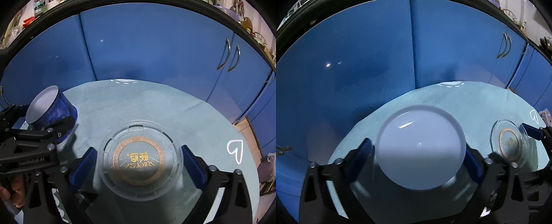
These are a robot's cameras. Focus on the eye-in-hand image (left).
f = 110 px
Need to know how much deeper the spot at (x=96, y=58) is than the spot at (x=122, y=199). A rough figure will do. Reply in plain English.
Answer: by 88 millimeters
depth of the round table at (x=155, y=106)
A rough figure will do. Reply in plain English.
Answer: Approximately 154 millimeters.
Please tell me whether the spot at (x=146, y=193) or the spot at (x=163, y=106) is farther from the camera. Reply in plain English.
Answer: The spot at (x=163, y=106), I'd say.
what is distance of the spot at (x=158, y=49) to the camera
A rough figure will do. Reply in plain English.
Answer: 177 millimeters.
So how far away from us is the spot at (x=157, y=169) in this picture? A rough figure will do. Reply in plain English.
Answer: The camera is 102 millimeters from the spot at (x=157, y=169).
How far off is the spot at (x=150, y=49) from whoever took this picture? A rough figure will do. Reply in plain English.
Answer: I'd say 177 millimeters.
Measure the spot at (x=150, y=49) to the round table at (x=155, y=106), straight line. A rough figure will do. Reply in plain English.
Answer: Around 119 millimeters, point to point.
